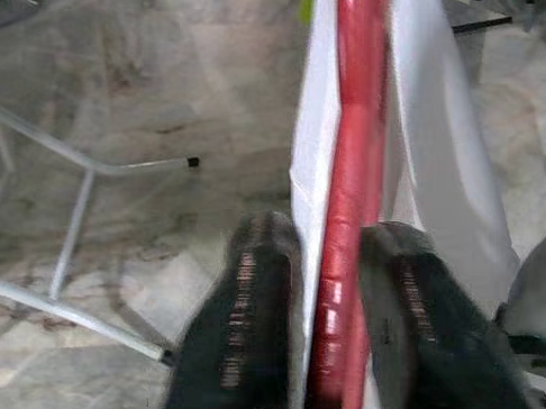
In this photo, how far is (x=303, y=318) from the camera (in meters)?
0.083

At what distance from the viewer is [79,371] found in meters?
0.897

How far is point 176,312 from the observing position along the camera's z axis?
923 millimetres

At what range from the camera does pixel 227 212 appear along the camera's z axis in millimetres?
1042

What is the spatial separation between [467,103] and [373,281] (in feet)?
0.462

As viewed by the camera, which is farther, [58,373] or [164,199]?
[164,199]

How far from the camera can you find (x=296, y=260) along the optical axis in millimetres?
79

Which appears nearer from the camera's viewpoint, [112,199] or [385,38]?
[385,38]

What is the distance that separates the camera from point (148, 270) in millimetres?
994

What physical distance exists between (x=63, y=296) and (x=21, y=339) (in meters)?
0.115

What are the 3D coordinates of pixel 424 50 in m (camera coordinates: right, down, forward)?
(0.052, -0.053, 0.153)

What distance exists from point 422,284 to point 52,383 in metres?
1.003

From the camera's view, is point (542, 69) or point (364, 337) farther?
point (542, 69)

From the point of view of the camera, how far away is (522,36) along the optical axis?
1224 millimetres

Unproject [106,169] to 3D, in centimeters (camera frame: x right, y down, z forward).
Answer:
(-38.0, -8.0, 104.6)

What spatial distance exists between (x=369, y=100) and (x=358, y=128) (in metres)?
0.011

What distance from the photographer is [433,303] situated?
0.212 ft
